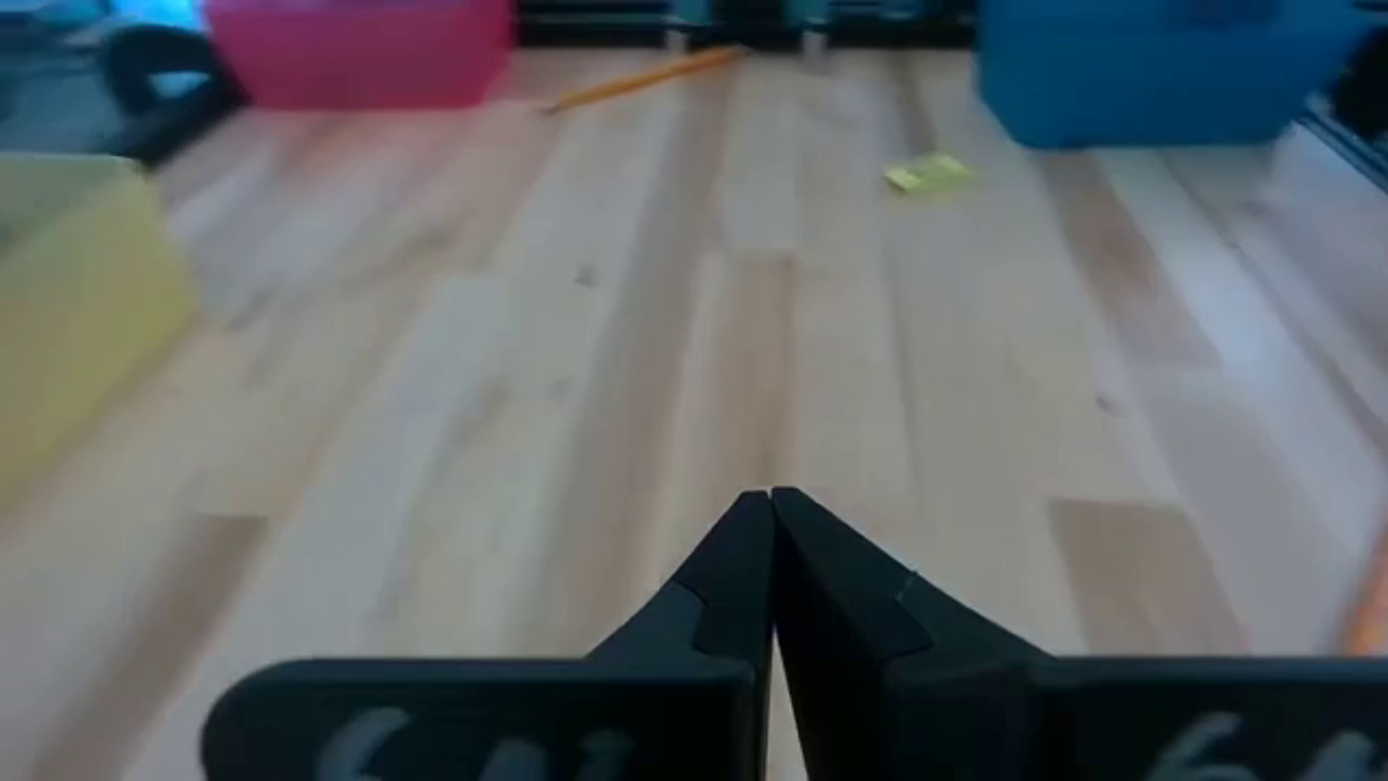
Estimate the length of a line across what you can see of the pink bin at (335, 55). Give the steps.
Physical size ~ 18.5 cm
Edges: (224, 55), (504, 55)
Size in pixels = 504 - 224 = 280 px
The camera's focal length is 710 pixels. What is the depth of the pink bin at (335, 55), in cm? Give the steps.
Distance = focal length * physical size / size in pixels = 710 * 18.5 / 280 = 46.9 cm
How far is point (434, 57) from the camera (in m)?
0.468
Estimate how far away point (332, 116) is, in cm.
48.9
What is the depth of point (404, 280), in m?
0.344
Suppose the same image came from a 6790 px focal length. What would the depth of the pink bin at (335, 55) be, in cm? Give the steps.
Distance = focal length * physical size / size in pixels = 6790 * 18.5 / 280 = 448.6 cm
